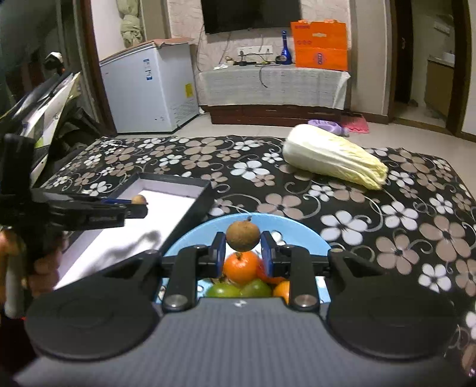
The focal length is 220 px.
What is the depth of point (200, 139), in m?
0.61
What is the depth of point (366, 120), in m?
1.84
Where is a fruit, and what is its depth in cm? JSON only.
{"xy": [243, 234], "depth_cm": 13.8}
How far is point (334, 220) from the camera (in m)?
0.31
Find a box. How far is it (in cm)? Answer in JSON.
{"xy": [319, 42], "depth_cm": 130.1}
